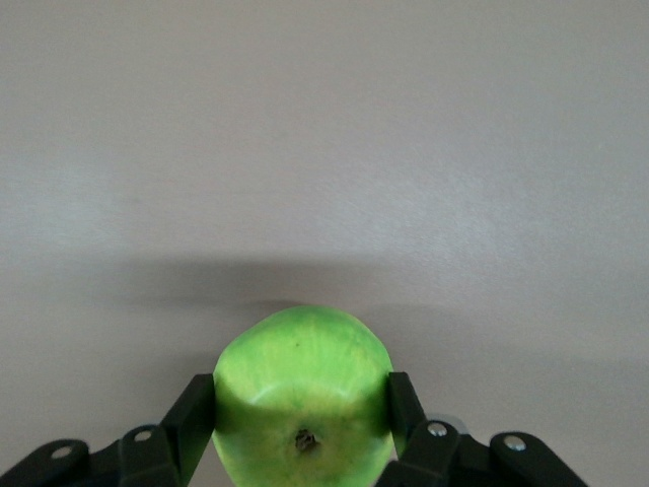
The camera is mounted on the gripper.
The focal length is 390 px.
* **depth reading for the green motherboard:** Can't see any green motherboard.
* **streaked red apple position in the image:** Not in view.
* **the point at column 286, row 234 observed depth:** 24.1 cm.
